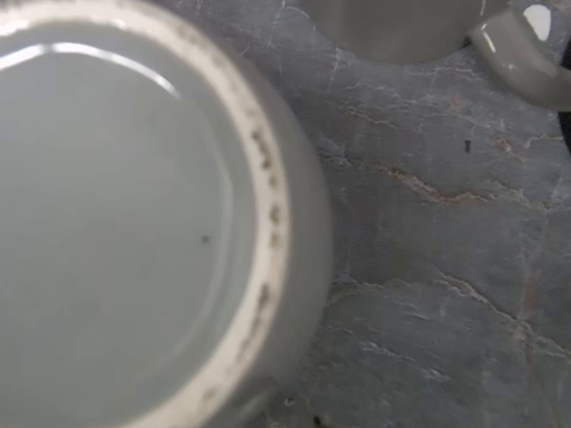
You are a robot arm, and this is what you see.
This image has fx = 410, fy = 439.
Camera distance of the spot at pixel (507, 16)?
14 centimetres
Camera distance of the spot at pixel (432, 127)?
16 centimetres
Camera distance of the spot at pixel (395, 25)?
14 centimetres
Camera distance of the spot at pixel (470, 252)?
15 centimetres
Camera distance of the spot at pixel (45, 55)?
6 centimetres
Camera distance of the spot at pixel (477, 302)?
15 centimetres
